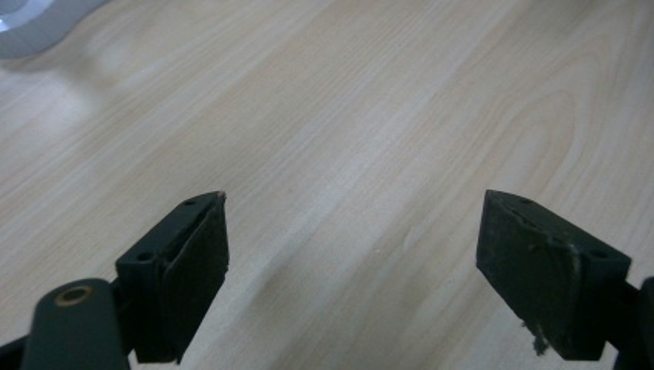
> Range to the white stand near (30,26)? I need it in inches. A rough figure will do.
7 in.
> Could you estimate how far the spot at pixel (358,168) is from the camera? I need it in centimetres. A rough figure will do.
Close to 14 cm.
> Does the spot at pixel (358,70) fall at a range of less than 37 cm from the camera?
yes
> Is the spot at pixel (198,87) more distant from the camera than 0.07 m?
yes
